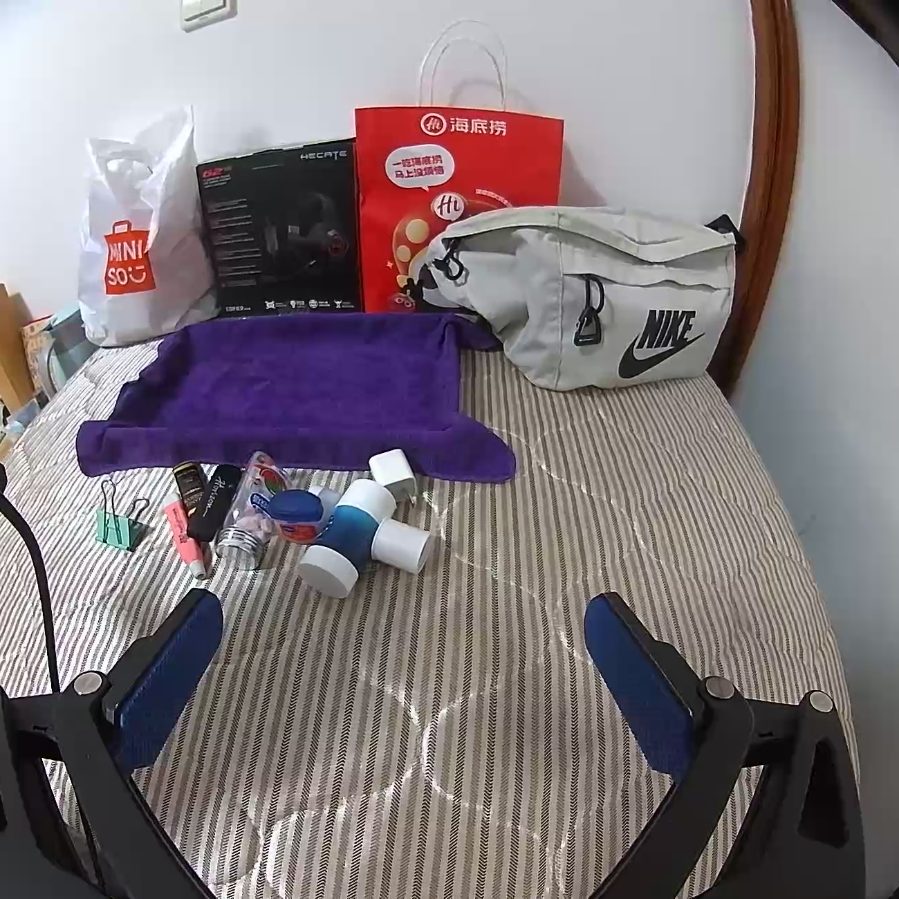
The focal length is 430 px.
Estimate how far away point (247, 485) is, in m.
0.28
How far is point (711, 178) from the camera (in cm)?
38.7
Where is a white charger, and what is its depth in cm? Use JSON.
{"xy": [393, 471], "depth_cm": 30.2}
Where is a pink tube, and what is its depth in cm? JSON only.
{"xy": [178, 528], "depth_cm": 28.4}
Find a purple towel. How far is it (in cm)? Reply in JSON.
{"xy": [299, 388], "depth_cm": 41.2}
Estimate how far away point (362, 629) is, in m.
0.24
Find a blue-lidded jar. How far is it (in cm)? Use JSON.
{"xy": [296, 516], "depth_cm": 27.0}
